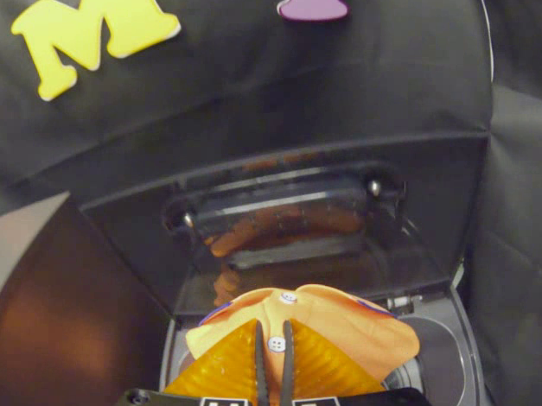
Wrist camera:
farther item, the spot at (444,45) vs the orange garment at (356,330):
The spot at (444,45).
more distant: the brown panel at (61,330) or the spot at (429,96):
The spot at (429,96).
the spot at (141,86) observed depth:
42.8 cm.
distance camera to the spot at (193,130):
50.5 cm.
